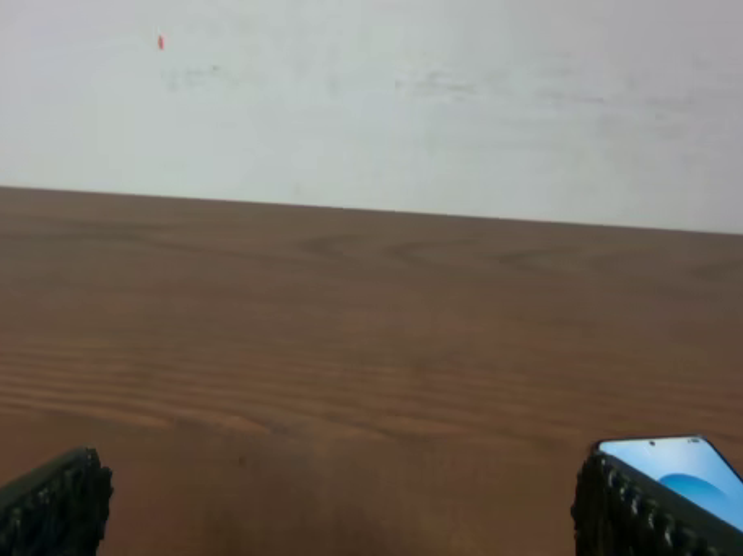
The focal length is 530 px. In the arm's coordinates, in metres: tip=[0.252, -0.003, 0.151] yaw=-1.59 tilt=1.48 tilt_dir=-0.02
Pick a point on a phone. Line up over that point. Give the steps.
Phone: pixel (680, 462)
Going straight down, the gripper lands: below the image
Gap right in the image: about 0.204 m
Gap up in the image: about 0.147 m
Image right, in the arm's axes = (cos(yaw), sin(yaw)) = (cos(-1.59), sin(-1.59)) = (-0.019, -1.000)
Image up, in the arm's axes = (-sin(yaw), cos(yaw)) = (1.000, -0.019)
Move = gap right * image right + gap up * image up = 0.204 * (-0.019, -1.000) + 0.147 * (1.000, -0.019) = (0.143, -0.207) m
Target = tip + move = (0.252, -0.003) + (0.143, -0.207) = (0.395, -0.210) m
Distance to move = sqrt(0.143^2 + (-0.207)^2) = 0.252 m
Lined up to begin with (within 0.02 m)? 0.252 >= 0.02, so no
